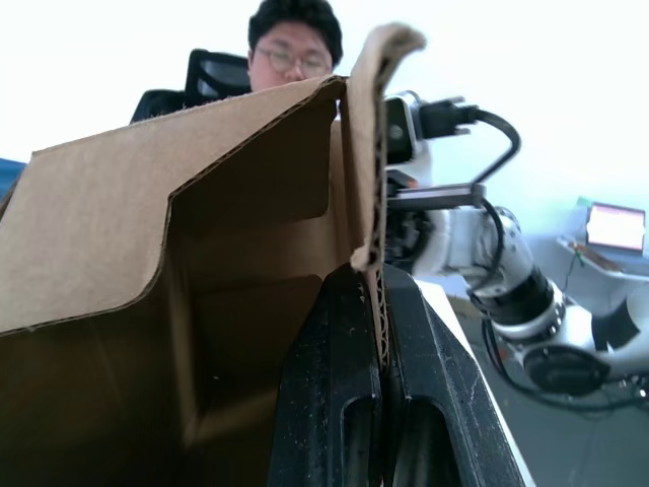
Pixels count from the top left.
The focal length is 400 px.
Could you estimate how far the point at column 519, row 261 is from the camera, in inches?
12 in.
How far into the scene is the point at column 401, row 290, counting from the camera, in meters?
0.07 m.
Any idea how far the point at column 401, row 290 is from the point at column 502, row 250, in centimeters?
26 cm.
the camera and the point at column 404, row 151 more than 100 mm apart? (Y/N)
Y.
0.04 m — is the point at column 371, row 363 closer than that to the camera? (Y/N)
N.
